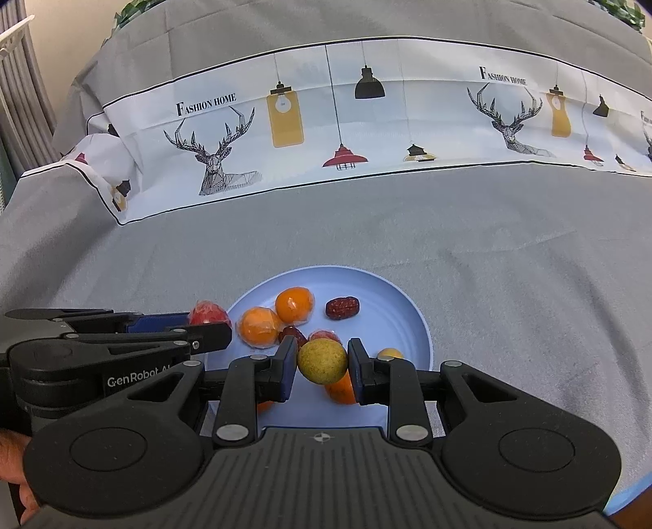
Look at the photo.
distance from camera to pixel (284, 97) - 51.9 centimetres.
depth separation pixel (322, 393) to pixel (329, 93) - 26.5 centimetres.
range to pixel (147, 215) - 51.6 centimetres.
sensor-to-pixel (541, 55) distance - 40.6 centimetres.
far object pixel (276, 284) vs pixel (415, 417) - Pixel (276, 284).
